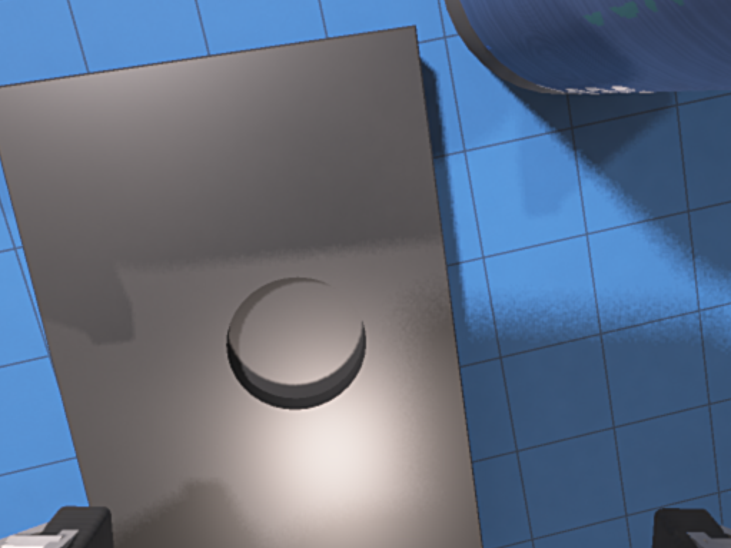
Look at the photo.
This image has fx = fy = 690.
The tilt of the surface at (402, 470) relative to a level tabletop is 0 deg.
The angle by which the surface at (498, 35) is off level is 90 deg.
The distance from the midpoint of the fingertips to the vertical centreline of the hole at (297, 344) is 0.9 inches.
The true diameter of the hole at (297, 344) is 1.3 inches.
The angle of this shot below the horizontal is 75 deg.
